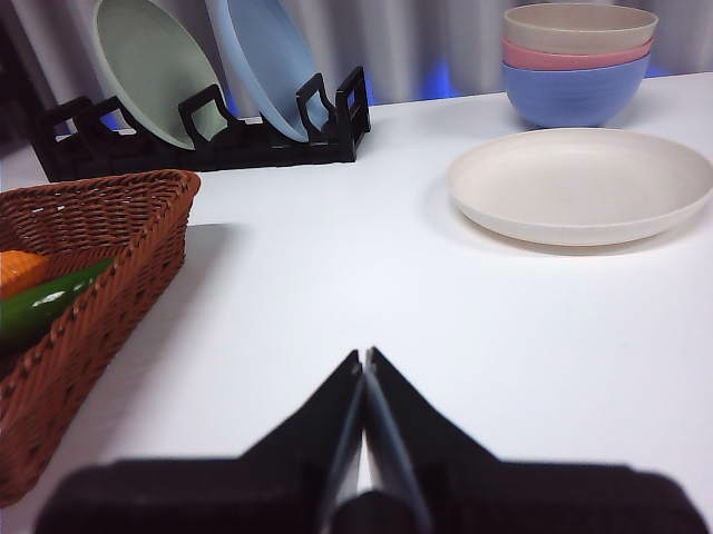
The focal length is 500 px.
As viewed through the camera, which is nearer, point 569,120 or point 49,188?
point 49,188

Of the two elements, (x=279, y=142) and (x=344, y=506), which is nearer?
(x=344, y=506)

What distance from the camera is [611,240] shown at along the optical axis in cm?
34.0

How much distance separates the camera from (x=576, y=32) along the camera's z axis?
465 millimetres

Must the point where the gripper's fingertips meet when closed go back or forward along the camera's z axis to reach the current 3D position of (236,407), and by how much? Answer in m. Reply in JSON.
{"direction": "forward", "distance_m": 0.153}

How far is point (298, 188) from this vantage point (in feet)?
1.75

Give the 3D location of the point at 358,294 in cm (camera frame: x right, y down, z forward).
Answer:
(-0.5, 2.0, 35.2)

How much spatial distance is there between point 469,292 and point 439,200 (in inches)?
5.82

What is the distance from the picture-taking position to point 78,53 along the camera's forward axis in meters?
0.78

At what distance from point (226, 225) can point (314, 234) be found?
0.10 metres

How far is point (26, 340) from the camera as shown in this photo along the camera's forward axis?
311 mm

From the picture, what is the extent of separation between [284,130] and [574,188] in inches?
11.99

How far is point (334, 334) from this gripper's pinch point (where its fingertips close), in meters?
0.20

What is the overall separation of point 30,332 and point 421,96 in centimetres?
61.5

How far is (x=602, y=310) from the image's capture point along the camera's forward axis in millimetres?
303

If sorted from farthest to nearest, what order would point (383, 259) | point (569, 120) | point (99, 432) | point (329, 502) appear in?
point (569, 120)
point (383, 259)
point (99, 432)
point (329, 502)

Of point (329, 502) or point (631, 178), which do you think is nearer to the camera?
point (329, 502)

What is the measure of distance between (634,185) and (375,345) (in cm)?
27.1

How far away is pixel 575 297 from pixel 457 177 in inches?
6.86

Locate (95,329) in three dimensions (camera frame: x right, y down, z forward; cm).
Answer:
(-15.3, 3.7, 28.6)

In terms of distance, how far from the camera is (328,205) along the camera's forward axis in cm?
48.7

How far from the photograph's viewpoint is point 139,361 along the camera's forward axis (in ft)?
1.05

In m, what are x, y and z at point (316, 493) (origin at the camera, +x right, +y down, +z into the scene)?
(-0.007, 0.031, 0.069)

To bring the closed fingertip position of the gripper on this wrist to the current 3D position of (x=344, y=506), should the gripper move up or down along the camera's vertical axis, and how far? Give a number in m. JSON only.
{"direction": "down", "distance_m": 0.018}

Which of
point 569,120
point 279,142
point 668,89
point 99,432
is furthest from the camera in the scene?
point 668,89

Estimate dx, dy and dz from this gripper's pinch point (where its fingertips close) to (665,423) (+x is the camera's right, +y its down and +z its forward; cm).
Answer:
(13.8, 4.3, 11.0)

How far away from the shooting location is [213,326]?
34.3 cm
